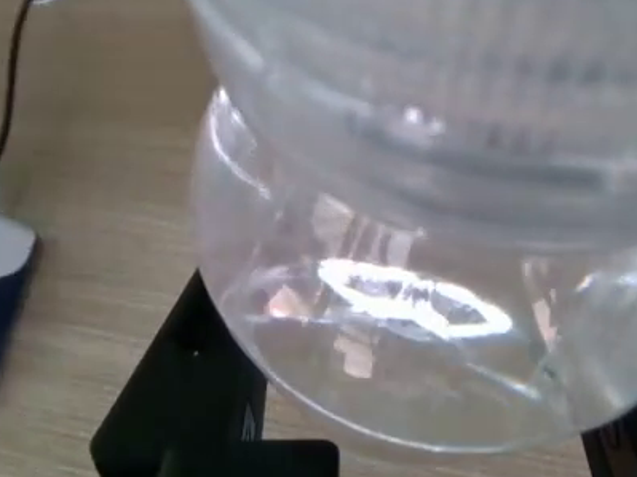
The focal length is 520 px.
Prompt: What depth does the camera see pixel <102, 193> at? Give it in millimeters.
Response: Its depth is about 325 mm.

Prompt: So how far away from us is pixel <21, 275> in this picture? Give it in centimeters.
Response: Approximately 32.0 cm.

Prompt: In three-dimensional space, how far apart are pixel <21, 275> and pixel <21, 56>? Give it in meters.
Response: Close to 0.164 m.

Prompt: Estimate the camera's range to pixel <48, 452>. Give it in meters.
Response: Roughly 0.285 m.

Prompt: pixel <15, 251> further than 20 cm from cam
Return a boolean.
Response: true

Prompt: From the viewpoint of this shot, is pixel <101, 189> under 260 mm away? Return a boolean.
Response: false

